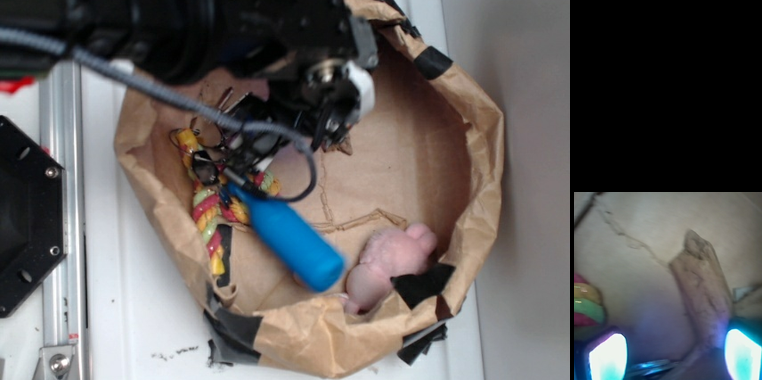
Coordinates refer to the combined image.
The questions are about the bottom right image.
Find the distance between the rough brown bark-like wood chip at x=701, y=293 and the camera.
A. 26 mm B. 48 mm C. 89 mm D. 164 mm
C.
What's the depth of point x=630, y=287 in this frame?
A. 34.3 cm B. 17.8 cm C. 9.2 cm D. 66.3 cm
C.
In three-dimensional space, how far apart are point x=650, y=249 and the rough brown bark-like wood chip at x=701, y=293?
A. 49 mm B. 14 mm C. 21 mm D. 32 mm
A.
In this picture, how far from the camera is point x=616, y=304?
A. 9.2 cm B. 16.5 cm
A.
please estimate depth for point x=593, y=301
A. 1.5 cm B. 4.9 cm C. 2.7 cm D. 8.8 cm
D.
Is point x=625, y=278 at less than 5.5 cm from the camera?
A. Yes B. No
B.
